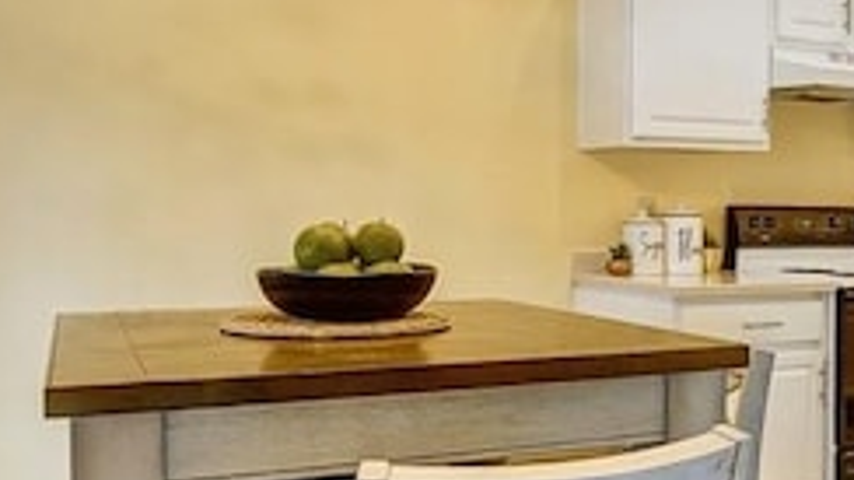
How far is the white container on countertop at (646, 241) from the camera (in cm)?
358.4
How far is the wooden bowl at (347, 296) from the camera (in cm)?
170.1
